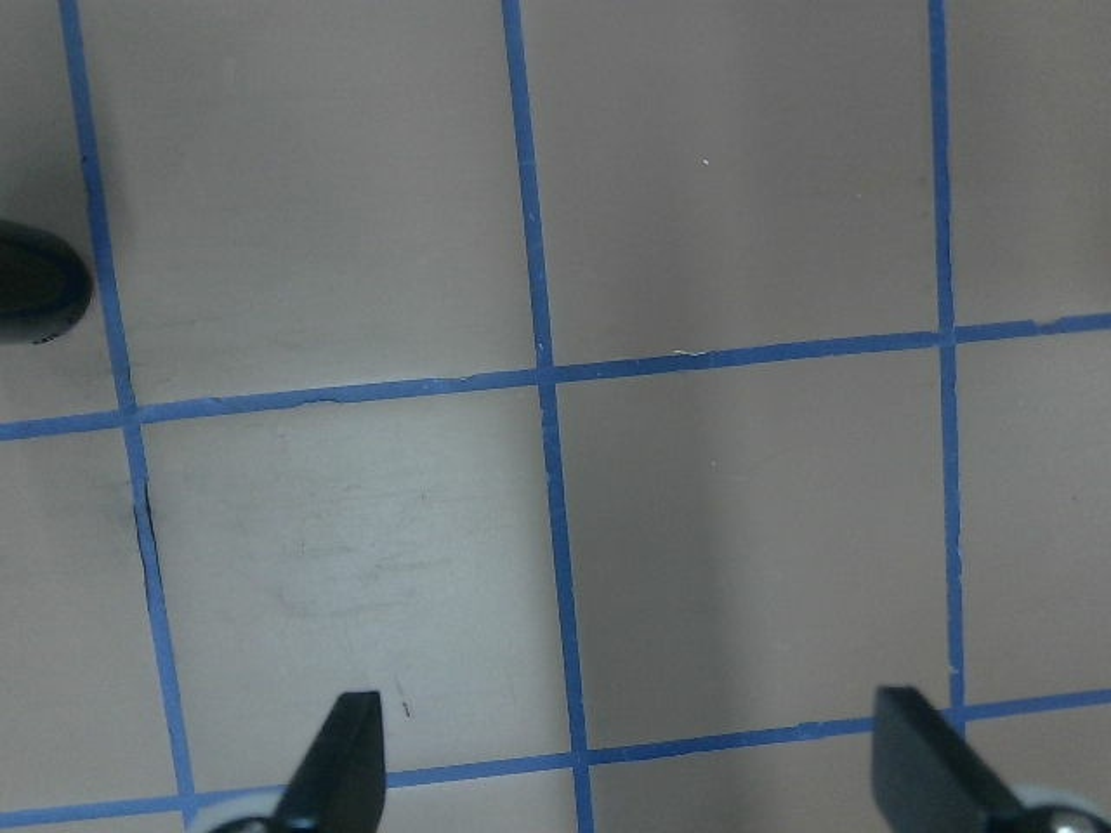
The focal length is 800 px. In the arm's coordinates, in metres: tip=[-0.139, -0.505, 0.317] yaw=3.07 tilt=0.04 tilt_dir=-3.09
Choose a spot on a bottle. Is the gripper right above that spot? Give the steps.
Bottle: pixel (44, 276)
Where the gripper would land: (560, 462)
Offset right in the image ≈ -0.264 m
Offset up in the image ≈ 0.108 m
Image right, in the arm's axes = (cos(yaw), sin(yaw)) = (cos(3.07), sin(3.07)) = (-0.997, 0.072)
Image up, in the arm's axes = (-sin(yaw), cos(yaw)) = (-0.072, -0.997)
Move = offset right × image right + offset up × image up = -0.264 × (-0.997, 0.072) + 0.108 × (-0.072, -0.997) = (0.255, -0.127) m
Goal = tip + move = (-0.139, -0.505) + (0.255, -0.127) = (0.116, -0.632) m
Distance to move = √(0.255² + (-0.127)²) = 0.285 m
Lined up (within 0.02 m)? 0.285 ≥ 0.02, so no
